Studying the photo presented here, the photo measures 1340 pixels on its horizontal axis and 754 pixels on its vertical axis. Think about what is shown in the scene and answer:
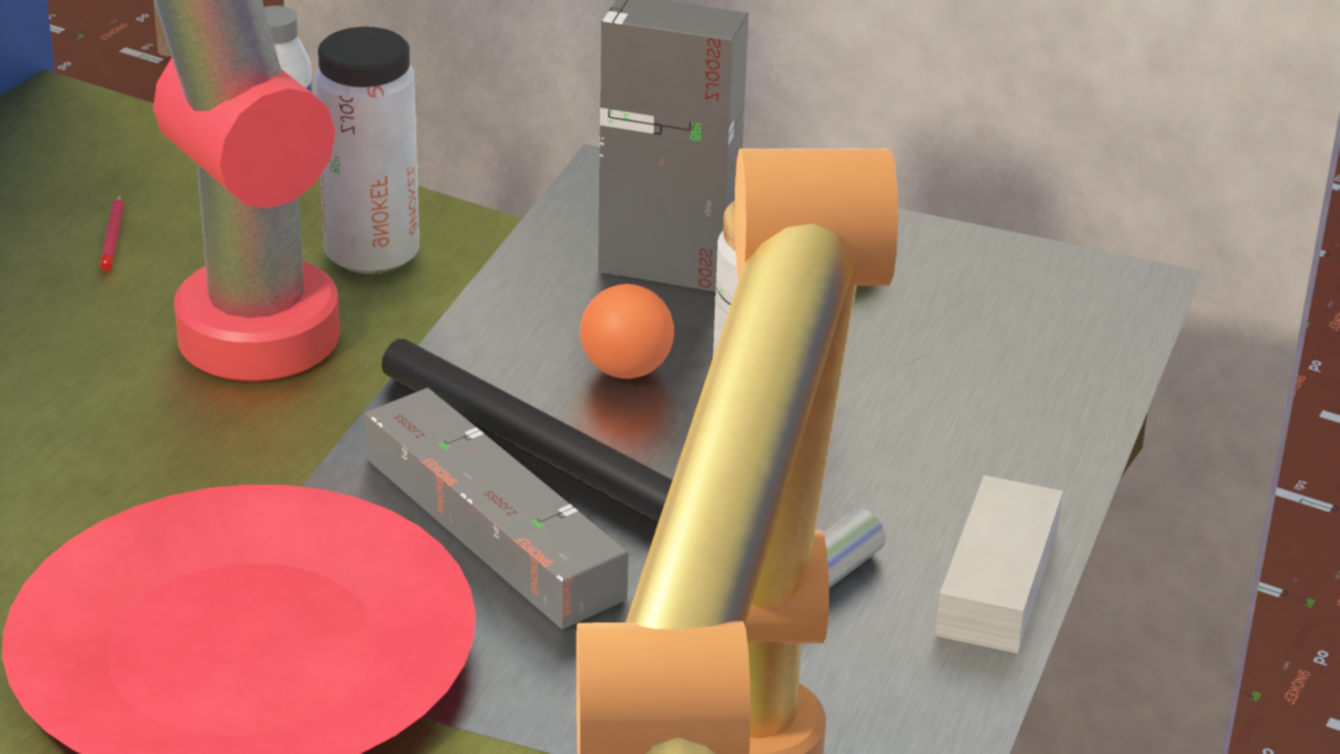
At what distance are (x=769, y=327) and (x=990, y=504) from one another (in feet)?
1.72

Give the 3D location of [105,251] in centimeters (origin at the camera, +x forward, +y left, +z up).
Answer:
(176.2, 36.2, 8.1)

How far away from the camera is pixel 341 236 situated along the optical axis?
1745mm

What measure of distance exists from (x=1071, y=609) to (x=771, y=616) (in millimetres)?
918

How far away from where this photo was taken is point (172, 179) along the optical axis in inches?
73.03

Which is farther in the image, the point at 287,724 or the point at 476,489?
the point at 476,489

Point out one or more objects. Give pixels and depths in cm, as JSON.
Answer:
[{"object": "ball", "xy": [627, 331], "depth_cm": 163.2}, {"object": "pen", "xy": [112, 234], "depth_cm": 177.9}]

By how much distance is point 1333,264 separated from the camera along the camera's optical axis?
121.24 inches

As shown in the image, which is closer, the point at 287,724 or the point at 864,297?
the point at 287,724

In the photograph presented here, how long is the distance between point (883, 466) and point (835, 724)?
0.757ft

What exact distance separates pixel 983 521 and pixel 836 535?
8.3 cm

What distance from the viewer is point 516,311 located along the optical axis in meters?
1.73

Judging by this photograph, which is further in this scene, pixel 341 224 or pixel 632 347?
pixel 341 224

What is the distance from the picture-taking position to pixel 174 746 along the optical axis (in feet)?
4.49

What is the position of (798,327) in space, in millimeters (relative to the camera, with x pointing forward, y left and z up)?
(1030, -48, 18)

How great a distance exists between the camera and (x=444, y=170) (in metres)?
2.27

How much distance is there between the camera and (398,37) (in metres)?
1.71

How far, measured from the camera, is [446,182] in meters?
2.28
